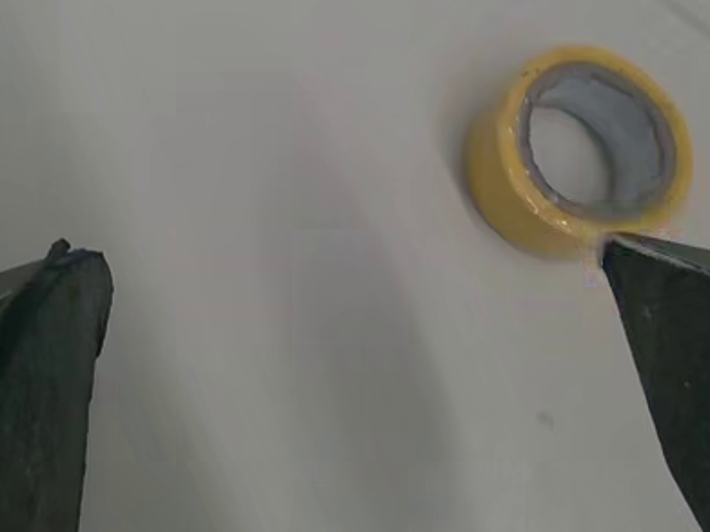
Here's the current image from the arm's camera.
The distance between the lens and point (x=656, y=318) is 3.5 inches.
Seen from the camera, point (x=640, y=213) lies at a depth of 5.9 inches.
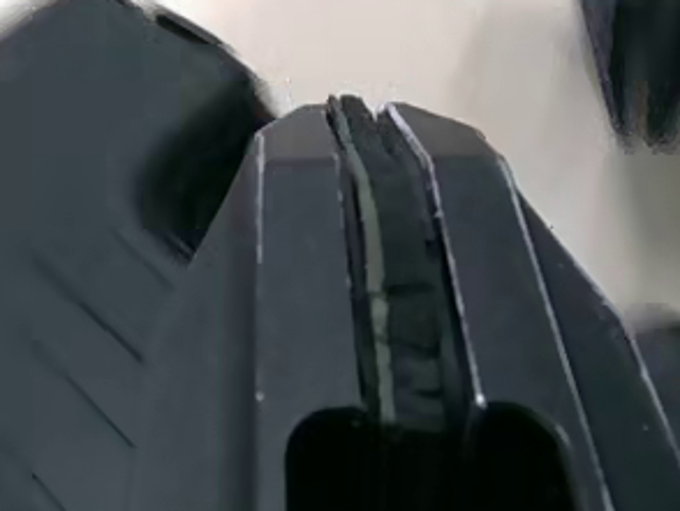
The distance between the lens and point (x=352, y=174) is 2.9 inches.
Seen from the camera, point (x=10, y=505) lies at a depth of 6.9 inches.
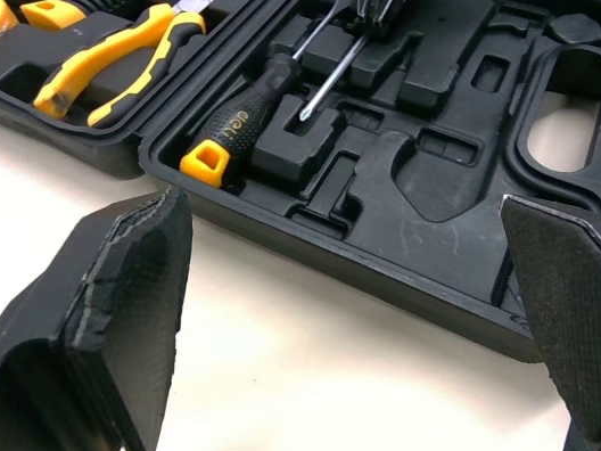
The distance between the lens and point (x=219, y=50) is 8.8 inches.
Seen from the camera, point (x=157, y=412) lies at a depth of 2.9 inches.
